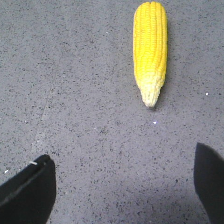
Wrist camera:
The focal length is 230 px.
Prompt: Alignment to the corn at pixel (150,48), two components please: lateral and vertical.
Response: Right: 3.4 cm, up: 3.6 cm

Prompt: How far must you still advance to be level with the corn at pixel (150,48)?
Response: Around 21.6 cm

